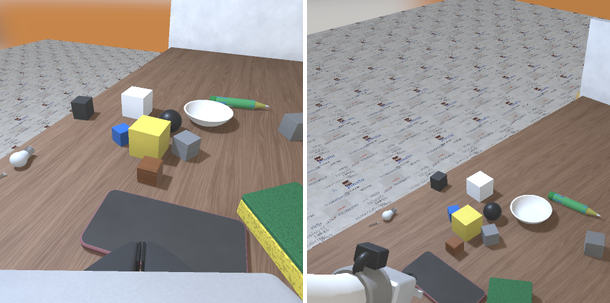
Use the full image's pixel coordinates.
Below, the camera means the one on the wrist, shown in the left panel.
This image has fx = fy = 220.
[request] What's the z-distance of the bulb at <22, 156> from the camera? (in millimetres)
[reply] Approximately 289 millimetres
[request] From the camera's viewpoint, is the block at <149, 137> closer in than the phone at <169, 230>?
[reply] No
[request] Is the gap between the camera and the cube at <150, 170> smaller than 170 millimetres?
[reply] No
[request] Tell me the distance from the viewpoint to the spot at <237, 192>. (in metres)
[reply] Approximately 0.268 metres
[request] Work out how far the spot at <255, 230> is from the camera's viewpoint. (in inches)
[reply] Approximately 8.5 inches
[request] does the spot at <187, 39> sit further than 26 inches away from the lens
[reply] Yes
